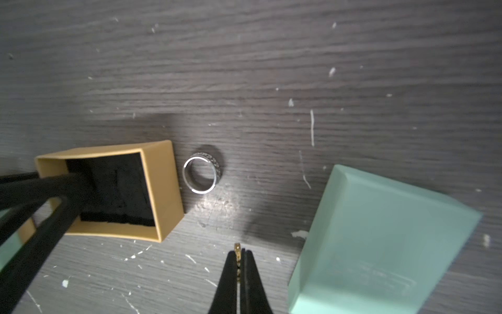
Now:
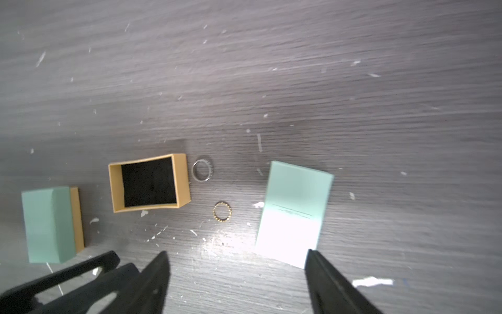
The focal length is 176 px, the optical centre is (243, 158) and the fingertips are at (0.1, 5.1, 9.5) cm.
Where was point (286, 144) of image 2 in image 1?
[370, 134]
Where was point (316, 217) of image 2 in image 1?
[422, 286]
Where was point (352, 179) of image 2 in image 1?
[494, 212]
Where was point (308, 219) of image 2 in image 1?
[405, 288]
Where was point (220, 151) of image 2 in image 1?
[234, 140]
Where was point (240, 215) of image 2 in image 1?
[264, 245]
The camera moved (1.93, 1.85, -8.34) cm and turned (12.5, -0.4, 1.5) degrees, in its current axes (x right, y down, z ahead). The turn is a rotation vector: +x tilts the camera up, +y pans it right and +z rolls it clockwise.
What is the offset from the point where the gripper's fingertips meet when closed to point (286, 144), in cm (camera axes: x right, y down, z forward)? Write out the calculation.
In image 1: (370, 134)
Lens distortion: small
Corrected for the turn = (370, 134) rotated by (-12.5, 0.4, -1.5) degrees = (371, 169)
Disparity in x = 371 − 286 = 85 px
Pixels from centre = 371 − 243 = 128 px
Depth = (focal length × move right − pixels from centre × move ahead) ÷ disparity = (176 × 1.93 − 128 × (-8.34)) ÷ 85 = (339.68 − (-1067.52)) ÷ 85 = 1407.2 ÷ 85 = 16.6 cm
Right of the camera = (x − centre x) × depth ÷ focal length = (286 − 243) × 16.6 ÷ 176 = 4.1 cm
Down from the camera = (y − centre y) × depth ÷ focal length = (144 − 158) × 16.6 ÷ 176 = -1.3 cm
From the fingertips = (right, down, depth) − fingertips = (4.1, -1.3, 16.6) − (0.1, 5.1, 9.5) = (4.0, -6.4, 7.1) cm
Between the fingers? no
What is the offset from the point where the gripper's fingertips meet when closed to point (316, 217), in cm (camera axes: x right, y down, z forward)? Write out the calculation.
In image 1: (422, 286)
Lens distortion: small
Corrected for the turn = (422, 286) rotated by (-12.5, 0.4, -1.5) degrees = (469, 352)
Disparity in x = 469 − 316 = 153 px
Pixels from centre = 469 − 243 = 226 px
Depth = (focal length × move right − pixels from centre × move ahead) ÷ disparity = (176 × 1.93 − 226 × (-8.34)) ÷ 153 = (339.68 − (-1884.84)) ÷ 153 = 2224.52 ÷ 153 = 14.5 cm
Right of the camera ≈ 6.1 cm
Down from the camera ≈ 4.6 cm
From the fingertips = (right, down, depth) − fingertips = (6.1, 4.6, 14.5) − (0.1, 5.1, 9.5) = (6.0, -0.5, 5.0) cm
Between the fingers? no
